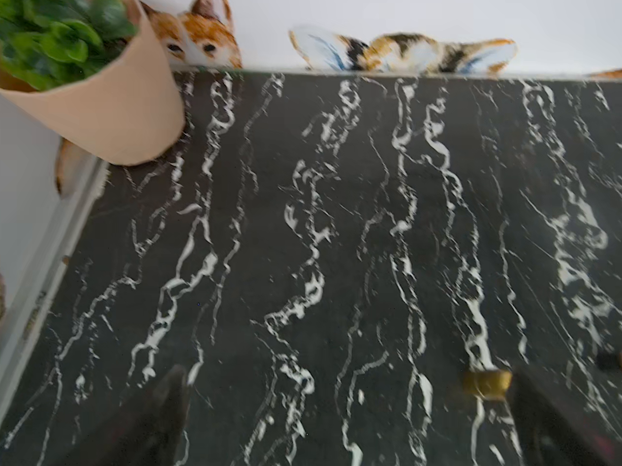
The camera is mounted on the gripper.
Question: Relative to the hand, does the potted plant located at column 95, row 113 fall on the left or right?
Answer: Should be left.

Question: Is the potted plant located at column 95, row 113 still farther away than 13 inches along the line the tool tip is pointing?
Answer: no

